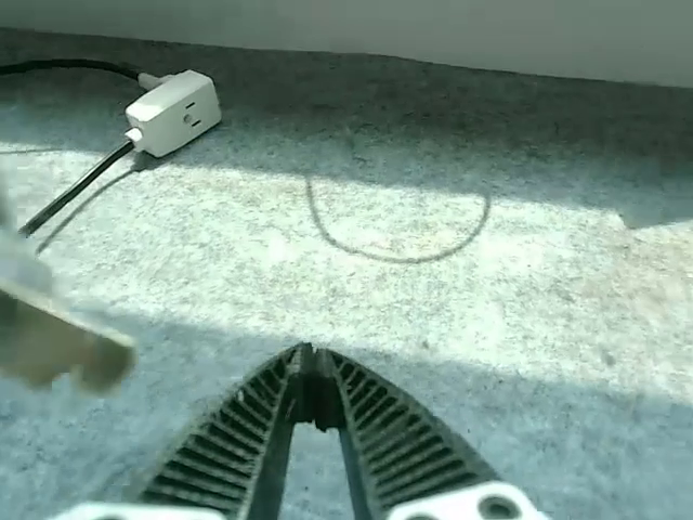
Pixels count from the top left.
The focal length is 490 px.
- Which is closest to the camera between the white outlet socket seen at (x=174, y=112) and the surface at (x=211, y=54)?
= white outlet socket seen at (x=174, y=112)
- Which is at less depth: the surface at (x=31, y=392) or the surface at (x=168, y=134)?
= surface at (x=31, y=392)
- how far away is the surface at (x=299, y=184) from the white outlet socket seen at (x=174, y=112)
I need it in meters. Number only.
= 0.079
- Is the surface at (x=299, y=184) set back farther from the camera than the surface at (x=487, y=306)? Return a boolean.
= true
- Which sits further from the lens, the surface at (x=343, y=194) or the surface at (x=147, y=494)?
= surface at (x=343, y=194)
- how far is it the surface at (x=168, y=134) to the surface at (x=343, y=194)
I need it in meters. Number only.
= 0.104
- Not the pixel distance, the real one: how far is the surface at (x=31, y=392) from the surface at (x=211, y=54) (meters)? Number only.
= 0.255
